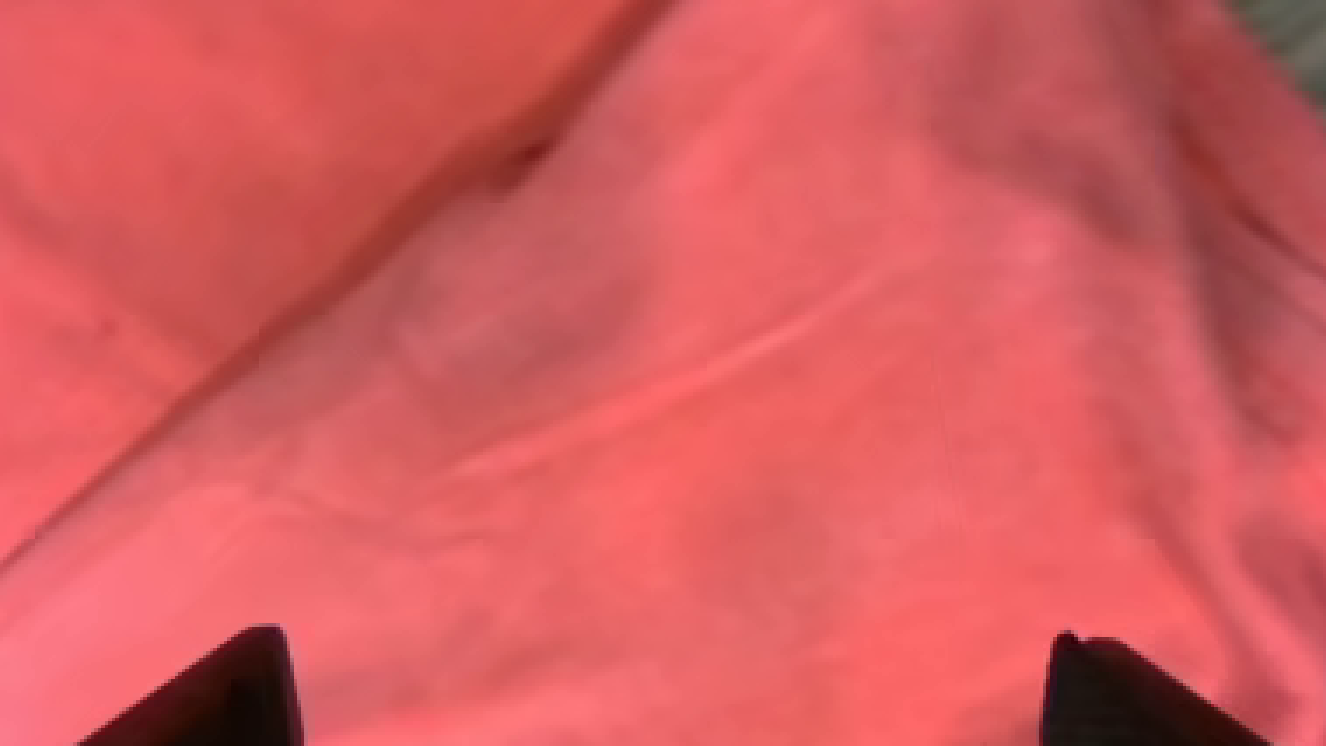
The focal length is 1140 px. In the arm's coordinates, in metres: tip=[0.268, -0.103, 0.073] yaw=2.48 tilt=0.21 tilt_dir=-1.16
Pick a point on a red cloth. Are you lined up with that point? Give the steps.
Red cloth: at (942, 348)
Spot straight below the gripper: (801, 326)
Error right in the image ≈ 0.022 m
Error up in the image ≈ -0.002 m
Image right, in the arm's axes = (cos(yaw), sin(yaw)) = (cos(2.48), sin(2.48)) = (-0.789, 0.614)
Image up, in the arm's axes = (-sin(yaw), cos(yaw)) = (-0.614, -0.789)
Move = error right × image right + error up × image up = 0.022 × (-0.789, 0.614) + (-0.002) × (-0.614, -0.789) = (-0.016, 0.015) m
Goal = tip + move = (0.268, -0.103) + (-0.016, 0.015) = (0.252, -0.088) m
Distance to move = √((-0.016)² + 0.015²) = 0.022 m
Lined up (within 0.02 m)? 0.022 ≥ 0.02, so no
